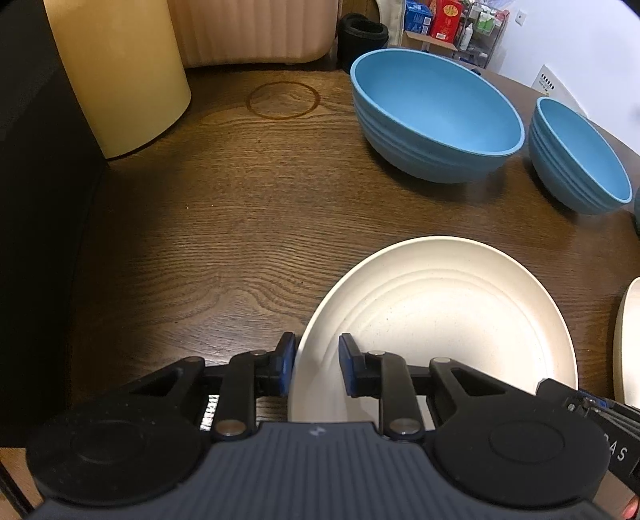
Q1. Tell me the distance between the camera and pixel (373, 312). Use cm.
A1. 17.3 cm

Q2. How much farther away does pixel (140, 191) sit than pixel (426, 299)? Use cm.
A2. 4.6 cm

Q3. So how far away from us is pixel (93, 85) in this picture? Use cm.
A3. 16.0 cm

Q4. How far are pixel (140, 230) and pixel (217, 301) from each other? Use cm.
A4. 9.5 cm

Q5. depth of pixel (217, 301)
Use cm.
A5. 18.9 cm

Q6. Let me know the depth of pixel (552, 177). Use cm.
A6. 21.8 cm

